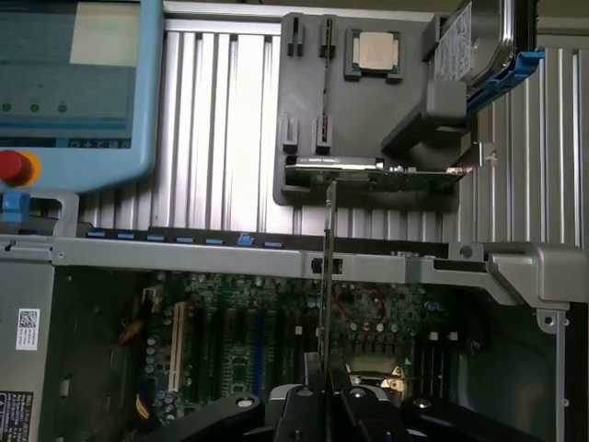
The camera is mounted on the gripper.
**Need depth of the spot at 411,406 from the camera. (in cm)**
9.8 centimetres

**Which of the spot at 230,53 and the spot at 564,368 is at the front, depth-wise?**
the spot at 564,368

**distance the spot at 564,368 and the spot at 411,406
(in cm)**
19.4 centimetres

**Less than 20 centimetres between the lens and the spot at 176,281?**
no

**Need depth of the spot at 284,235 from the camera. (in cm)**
38.7 centimetres

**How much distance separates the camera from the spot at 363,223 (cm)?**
40.4 centimetres

